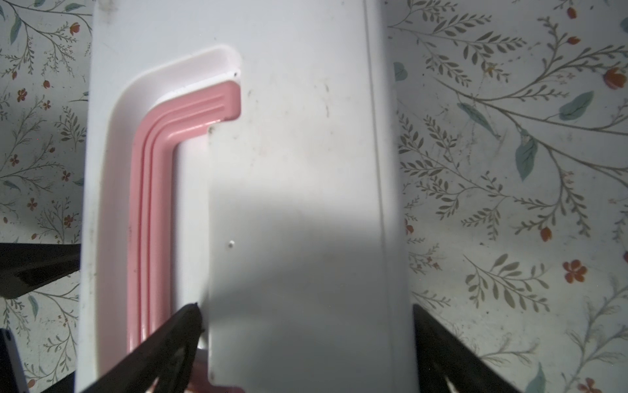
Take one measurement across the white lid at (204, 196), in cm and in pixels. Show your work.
Actual size ≈ 13.0 cm
Opposite edges: (83, 196), (400, 196)
Size in pixels = 400 - 83 = 317 px
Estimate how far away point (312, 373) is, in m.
0.07
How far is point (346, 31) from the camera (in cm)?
8.2
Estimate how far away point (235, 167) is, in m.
0.09
